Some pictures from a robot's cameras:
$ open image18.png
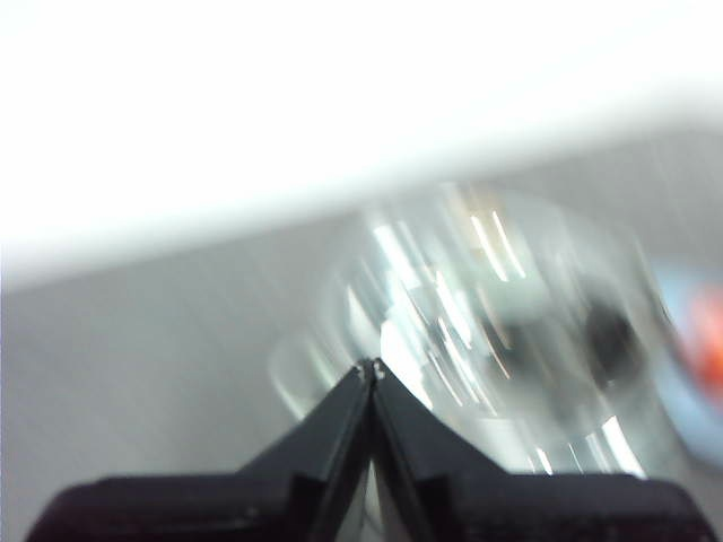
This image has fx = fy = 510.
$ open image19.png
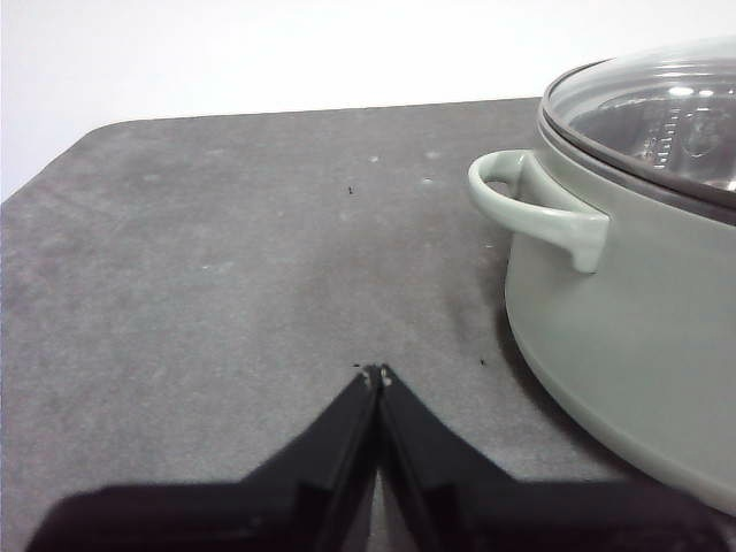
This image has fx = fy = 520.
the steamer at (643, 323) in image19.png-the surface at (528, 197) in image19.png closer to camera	the steamer at (643, 323) in image19.png
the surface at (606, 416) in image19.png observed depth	227 millimetres
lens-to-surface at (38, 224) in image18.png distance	747 millimetres
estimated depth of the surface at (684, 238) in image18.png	676 millimetres
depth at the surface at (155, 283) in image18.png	770 millimetres
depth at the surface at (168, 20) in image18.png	687 millimetres
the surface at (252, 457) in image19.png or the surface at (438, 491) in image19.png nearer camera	the surface at (438, 491) in image19.png
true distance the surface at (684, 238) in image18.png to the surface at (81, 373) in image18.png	768 millimetres
